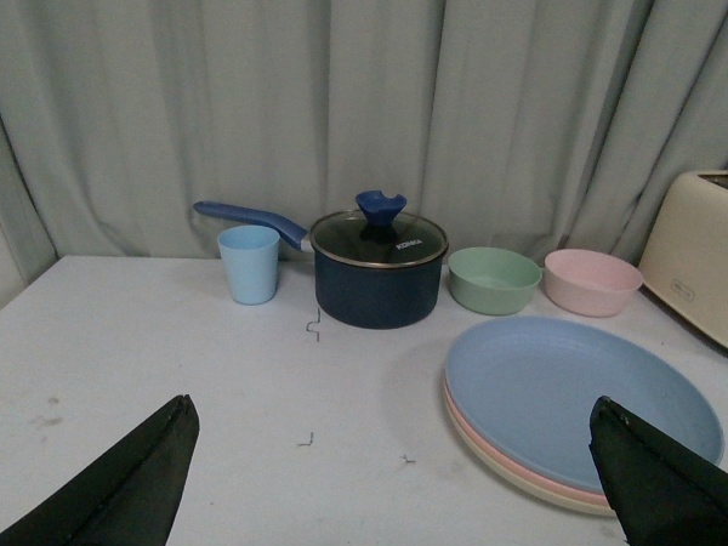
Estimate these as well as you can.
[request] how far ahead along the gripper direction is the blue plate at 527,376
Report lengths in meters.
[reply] Approximately 0.309 meters.
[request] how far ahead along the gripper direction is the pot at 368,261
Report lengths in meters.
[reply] Approximately 0.407 meters.
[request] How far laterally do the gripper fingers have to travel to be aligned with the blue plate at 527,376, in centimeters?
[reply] 18.3 centimeters to the right.
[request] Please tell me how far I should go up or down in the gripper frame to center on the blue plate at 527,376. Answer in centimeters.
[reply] 24.6 centimeters down.
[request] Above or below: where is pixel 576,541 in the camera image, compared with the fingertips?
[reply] Below.
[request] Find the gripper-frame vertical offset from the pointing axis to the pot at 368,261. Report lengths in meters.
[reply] 0.163 meters down.
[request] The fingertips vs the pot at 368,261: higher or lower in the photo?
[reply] Lower.
